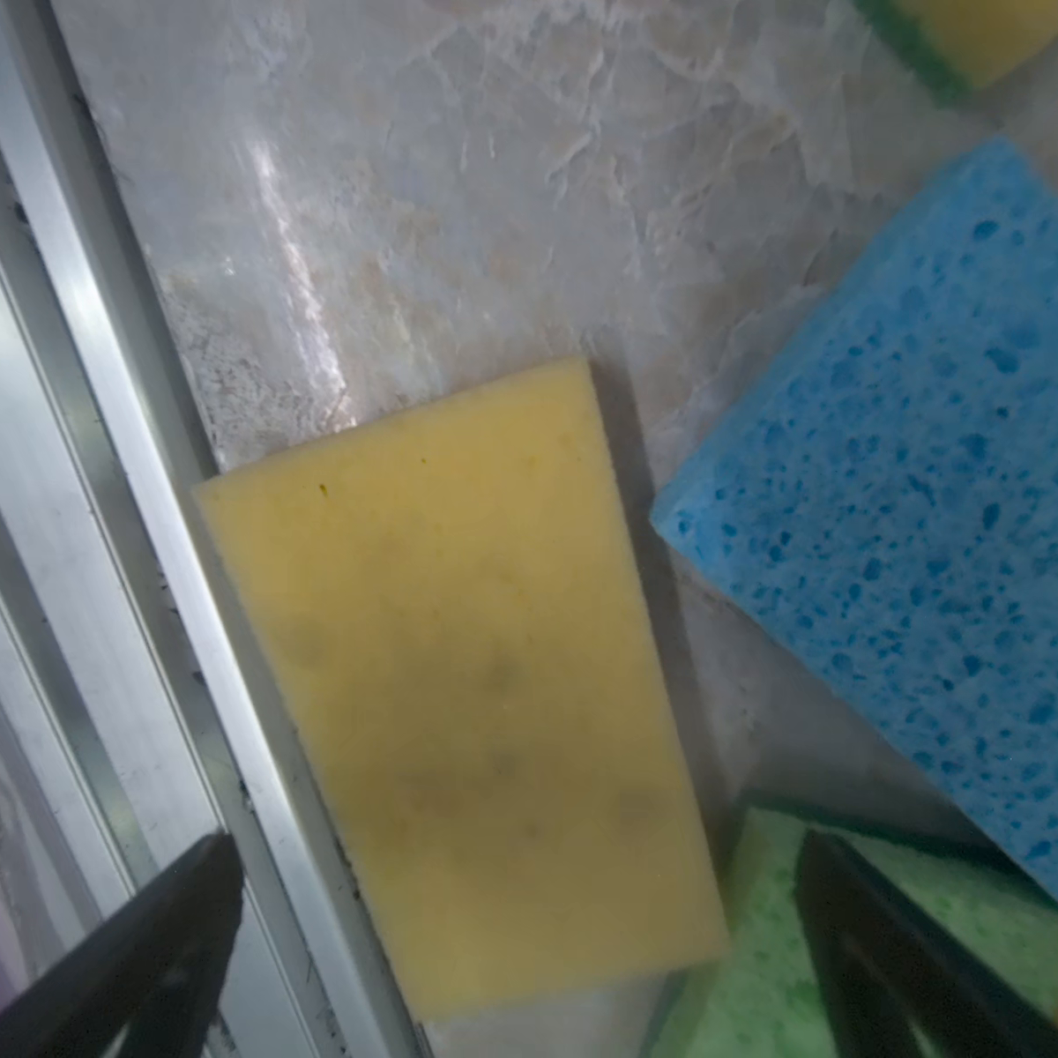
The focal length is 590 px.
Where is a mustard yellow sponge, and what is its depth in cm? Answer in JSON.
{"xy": [459, 685], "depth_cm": 11.5}
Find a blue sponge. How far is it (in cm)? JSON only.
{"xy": [1002, 548], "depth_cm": 10.9}
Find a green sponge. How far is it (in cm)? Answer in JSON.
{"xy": [733, 980], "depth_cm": 13.0}
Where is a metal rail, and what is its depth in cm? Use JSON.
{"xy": [129, 513], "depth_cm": 12.6}
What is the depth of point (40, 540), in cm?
12.7
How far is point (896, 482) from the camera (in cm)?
10.6
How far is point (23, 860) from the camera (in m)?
0.144
